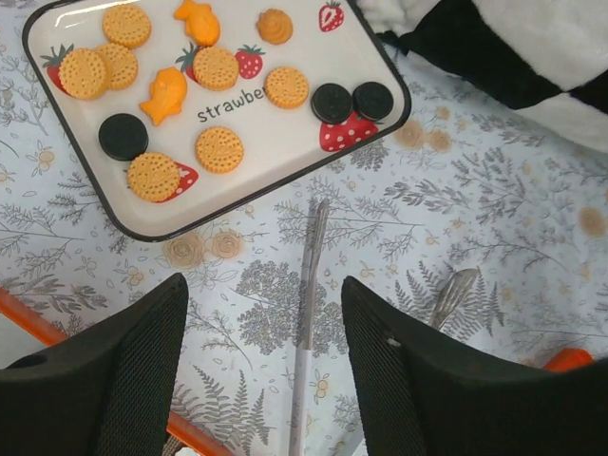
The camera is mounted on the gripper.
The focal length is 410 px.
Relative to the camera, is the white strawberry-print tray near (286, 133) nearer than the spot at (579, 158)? Yes
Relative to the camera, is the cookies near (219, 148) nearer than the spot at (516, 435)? No
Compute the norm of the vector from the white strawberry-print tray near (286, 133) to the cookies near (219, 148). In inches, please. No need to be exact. About 3 in
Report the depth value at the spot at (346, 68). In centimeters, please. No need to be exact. About 48 cm
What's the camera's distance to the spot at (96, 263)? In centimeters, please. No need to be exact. About 36 cm
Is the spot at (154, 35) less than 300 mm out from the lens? No
